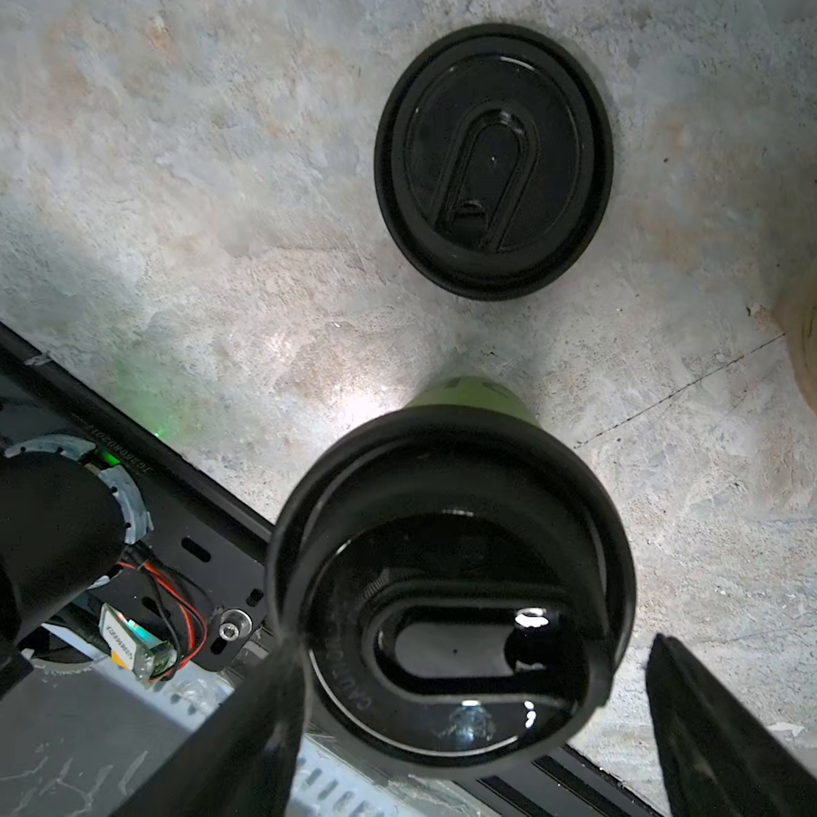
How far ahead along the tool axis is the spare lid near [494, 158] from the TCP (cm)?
11.7
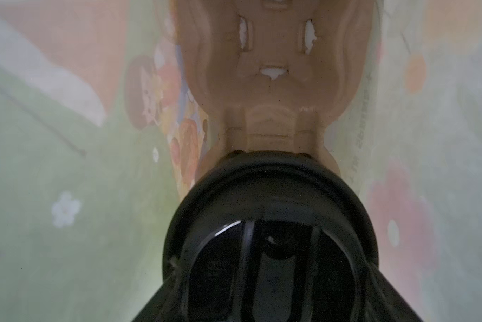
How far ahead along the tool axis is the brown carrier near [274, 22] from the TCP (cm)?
10.5
